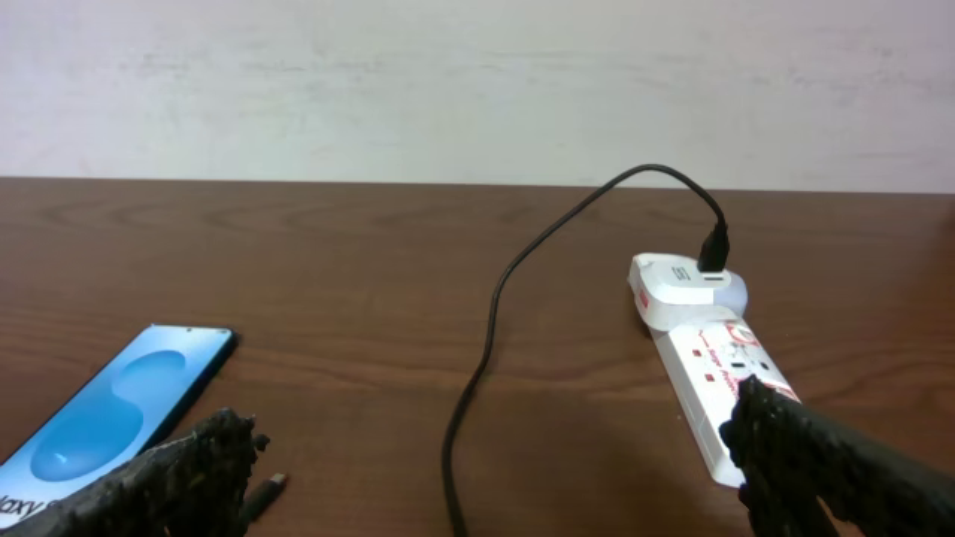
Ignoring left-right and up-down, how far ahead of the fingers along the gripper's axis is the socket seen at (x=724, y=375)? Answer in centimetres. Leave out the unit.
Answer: 17
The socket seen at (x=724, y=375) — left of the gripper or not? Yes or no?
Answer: no
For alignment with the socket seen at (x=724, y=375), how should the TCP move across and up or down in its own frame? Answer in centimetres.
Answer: right 15 and down 11
